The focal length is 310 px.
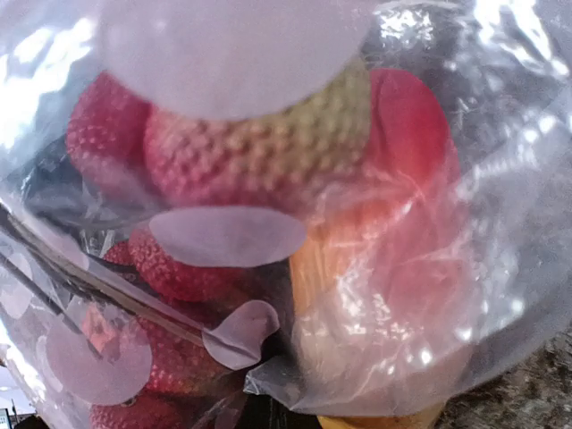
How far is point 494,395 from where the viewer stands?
0.07m

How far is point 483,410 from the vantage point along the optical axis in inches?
2.77

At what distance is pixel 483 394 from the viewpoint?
0.236ft

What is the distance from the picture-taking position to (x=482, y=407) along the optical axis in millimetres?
71
